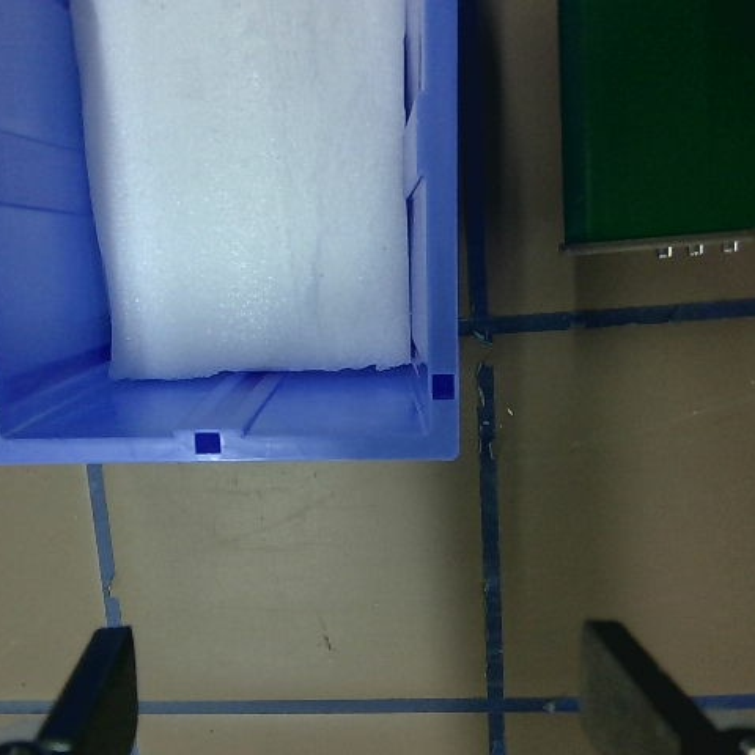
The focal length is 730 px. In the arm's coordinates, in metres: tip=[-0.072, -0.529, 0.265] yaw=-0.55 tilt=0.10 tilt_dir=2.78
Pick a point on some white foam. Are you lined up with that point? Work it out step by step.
White foam: at (244, 118)
Where the gripper would land: (366, 415)
Gap right in the image ~ -0.060 m
Gap up in the image ~ 0.163 m
Image right, in the arm's axes = (cos(yaw), sin(yaw)) = (cos(-0.55), sin(-0.55)) = (0.853, -0.523)
Image up, in the arm's axes = (-sin(yaw), cos(yaw)) = (0.523, 0.853)
Move = gap right * image right + gap up * image up = -0.060 * (0.853, -0.523) + 0.163 * (0.523, 0.853) = (0.034, 0.170) m
Target = tip + move = (-0.072, -0.529) + (0.034, 0.170) = (-0.038, -0.359) m
Length of the move = sqrt(0.034**2 + 0.170**2) = 0.173 m
Lined up (within 0.02 m)? 0.173 >= 0.02, so no
